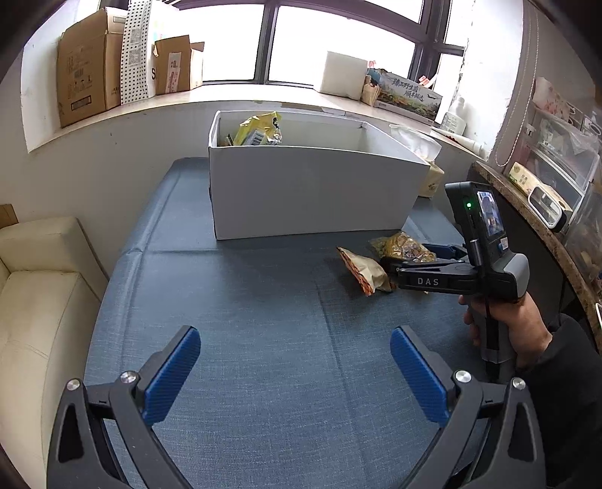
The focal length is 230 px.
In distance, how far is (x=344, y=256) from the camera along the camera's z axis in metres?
0.260

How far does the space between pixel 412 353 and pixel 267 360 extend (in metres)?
0.133

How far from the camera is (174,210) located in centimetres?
30.4

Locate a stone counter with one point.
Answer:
[538,223]

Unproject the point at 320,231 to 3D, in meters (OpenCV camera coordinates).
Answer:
(0.031, -0.039, 0.308)

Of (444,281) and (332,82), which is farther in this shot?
(332,82)

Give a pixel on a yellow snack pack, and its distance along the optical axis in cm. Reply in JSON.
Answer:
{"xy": [257, 130], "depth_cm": 27.1}

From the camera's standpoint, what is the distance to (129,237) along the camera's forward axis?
10.19 inches

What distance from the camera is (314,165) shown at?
0.231 metres

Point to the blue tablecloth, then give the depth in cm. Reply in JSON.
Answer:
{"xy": [263, 339], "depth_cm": 19.8}

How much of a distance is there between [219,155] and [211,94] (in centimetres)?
41.3

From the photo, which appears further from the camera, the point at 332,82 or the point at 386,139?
the point at 332,82

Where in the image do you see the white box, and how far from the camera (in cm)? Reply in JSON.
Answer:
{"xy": [312, 195], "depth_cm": 26.0}

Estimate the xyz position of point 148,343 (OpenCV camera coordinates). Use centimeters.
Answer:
(-13.7, 7.6, 17.2)

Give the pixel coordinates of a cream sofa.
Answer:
(37, 301)

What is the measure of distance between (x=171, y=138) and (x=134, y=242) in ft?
0.946

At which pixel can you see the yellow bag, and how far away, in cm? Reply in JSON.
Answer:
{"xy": [404, 244], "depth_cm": 28.9}

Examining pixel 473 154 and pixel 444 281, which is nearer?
pixel 444 281

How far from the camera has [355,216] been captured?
0.994ft

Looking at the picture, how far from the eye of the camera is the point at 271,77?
754mm

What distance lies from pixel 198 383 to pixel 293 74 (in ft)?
3.565

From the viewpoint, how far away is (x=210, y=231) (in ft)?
0.929

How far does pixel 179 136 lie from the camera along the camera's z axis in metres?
0.400
